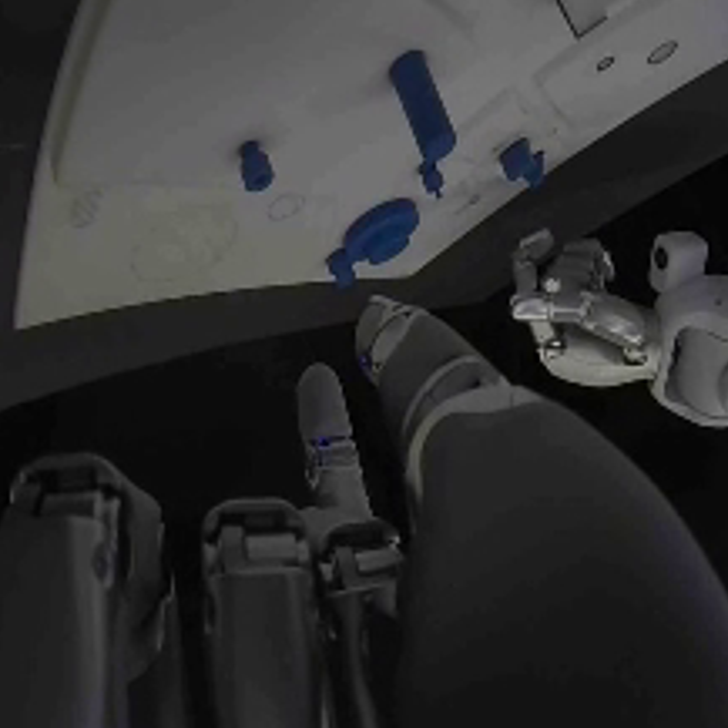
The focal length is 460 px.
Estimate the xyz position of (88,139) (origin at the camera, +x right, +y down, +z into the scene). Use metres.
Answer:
(-0.094, -0.063, 0.137)

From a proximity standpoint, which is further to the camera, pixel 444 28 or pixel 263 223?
pixel 263 223

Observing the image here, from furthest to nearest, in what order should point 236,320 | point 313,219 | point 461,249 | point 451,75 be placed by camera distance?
1. point 461,249
2. point 236,320
3. point 313,219
4. point 451,75

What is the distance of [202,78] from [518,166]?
22.9 cm

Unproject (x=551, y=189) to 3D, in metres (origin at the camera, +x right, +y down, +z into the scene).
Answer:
(0.193, -0.155, 0.447)

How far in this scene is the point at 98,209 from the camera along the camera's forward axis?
188 mm

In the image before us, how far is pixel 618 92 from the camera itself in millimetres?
280

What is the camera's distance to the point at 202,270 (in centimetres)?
28.6

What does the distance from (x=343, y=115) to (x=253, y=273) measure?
0.146m

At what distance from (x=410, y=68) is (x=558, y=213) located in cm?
42.9

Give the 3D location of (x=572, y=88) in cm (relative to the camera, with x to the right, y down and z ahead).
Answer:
(12.9, -15.0, 26.1)

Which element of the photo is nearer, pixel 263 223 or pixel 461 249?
pixel 263 223

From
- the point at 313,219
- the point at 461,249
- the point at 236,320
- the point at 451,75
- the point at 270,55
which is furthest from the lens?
the point at 461,249

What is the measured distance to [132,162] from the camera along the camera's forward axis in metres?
0.159

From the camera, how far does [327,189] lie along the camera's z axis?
267 mm

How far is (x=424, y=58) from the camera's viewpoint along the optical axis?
0.597ft

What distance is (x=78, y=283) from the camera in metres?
0.223

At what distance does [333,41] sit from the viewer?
158 mm

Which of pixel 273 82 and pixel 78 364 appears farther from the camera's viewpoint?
pixel 78 364

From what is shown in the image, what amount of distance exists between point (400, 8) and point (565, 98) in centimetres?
17.2

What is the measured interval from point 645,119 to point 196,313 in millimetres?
414

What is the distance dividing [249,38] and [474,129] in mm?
176

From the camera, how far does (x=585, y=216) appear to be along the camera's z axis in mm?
594
